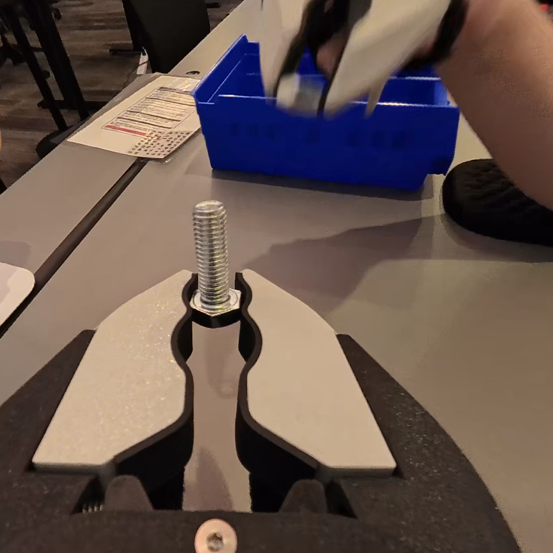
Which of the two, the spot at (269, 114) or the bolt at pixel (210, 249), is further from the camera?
spot at (269, 114)
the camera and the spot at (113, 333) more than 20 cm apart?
no
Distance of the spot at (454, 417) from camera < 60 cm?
yes
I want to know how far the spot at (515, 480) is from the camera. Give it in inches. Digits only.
9.8
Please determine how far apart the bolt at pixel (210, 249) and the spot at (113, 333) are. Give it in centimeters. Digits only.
3.5
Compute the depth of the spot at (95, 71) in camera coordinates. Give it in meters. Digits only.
2.765
